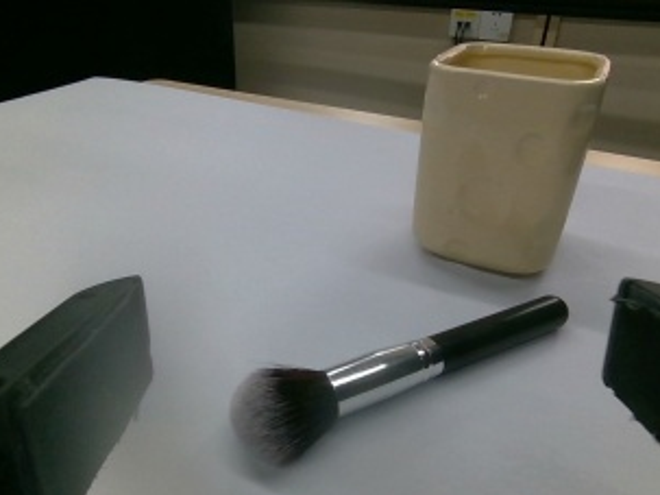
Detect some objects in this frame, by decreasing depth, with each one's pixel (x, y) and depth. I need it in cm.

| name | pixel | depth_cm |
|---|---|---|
| white wall socket | [493, 25] | 131.0 |
| beige ceramic cup | [506, 129] | 22.3 |
| black makeup brush | [277, 413] | 16.8 |

